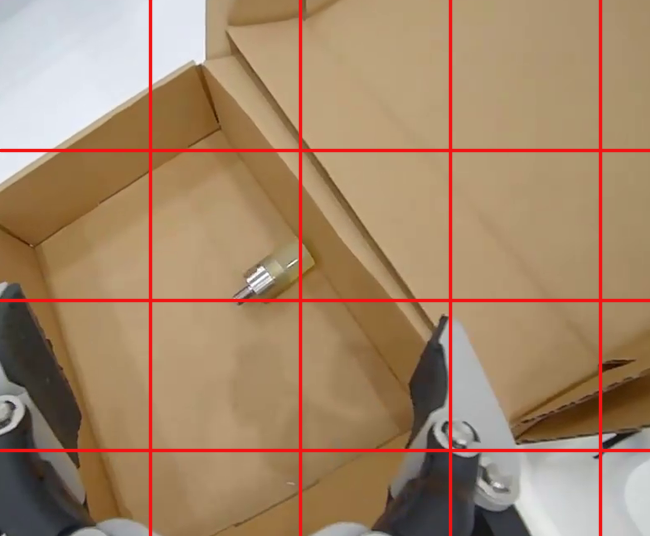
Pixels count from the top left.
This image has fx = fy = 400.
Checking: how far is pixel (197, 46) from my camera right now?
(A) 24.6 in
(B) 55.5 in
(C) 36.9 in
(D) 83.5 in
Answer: B
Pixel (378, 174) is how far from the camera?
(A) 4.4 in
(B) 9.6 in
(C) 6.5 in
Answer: B
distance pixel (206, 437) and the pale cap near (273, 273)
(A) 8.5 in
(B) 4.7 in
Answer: B
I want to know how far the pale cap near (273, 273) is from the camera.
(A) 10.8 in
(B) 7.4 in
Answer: A
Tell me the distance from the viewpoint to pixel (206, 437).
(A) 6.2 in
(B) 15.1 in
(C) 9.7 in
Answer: C
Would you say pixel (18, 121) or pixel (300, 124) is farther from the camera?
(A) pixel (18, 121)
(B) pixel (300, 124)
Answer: A
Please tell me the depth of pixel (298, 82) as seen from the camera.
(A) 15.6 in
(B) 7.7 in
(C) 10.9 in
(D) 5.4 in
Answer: C
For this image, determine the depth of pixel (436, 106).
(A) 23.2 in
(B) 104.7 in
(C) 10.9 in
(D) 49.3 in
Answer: C
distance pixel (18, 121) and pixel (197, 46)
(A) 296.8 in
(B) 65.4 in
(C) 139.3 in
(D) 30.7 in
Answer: D
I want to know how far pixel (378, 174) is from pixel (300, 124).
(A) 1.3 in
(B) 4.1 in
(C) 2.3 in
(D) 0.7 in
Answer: C
